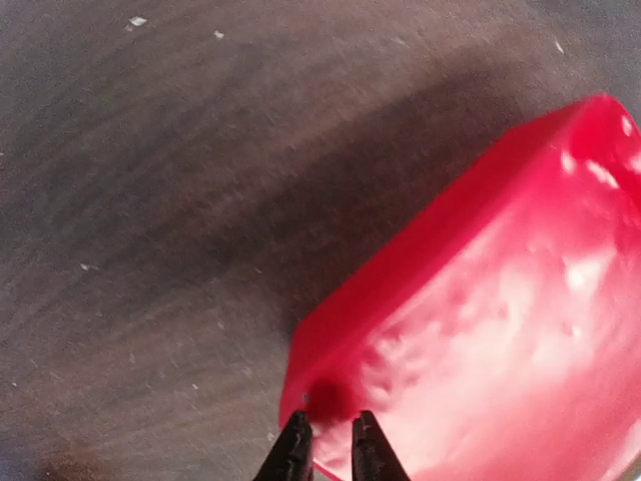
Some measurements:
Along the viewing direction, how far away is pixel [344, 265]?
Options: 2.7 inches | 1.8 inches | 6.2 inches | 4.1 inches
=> 6.2 inches
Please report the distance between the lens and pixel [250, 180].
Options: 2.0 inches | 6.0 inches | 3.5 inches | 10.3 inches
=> 6.0 inches
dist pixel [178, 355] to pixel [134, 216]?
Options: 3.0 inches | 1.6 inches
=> 3.0 inches
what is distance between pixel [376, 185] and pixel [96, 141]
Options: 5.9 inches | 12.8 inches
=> 5.9 inches
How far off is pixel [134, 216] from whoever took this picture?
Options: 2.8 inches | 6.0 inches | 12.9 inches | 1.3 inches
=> 6.0 inches
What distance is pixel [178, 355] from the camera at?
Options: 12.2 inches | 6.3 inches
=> 6.3 inches
